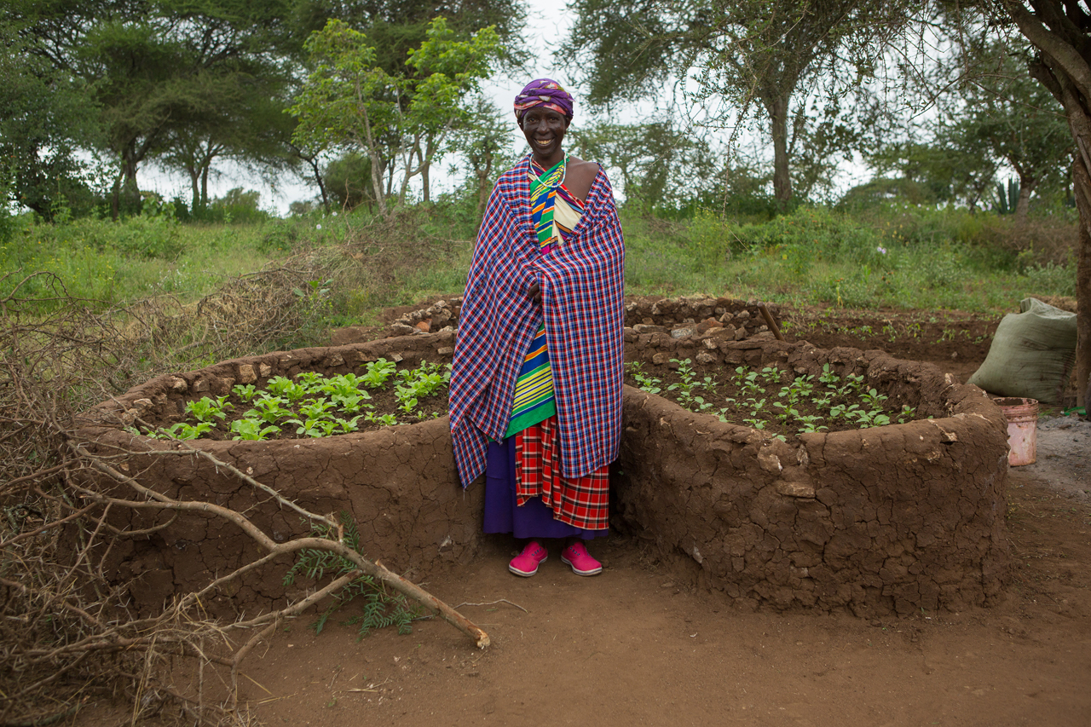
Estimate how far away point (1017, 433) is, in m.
4.000
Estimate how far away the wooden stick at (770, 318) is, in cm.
456.2
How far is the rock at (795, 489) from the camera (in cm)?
249.2
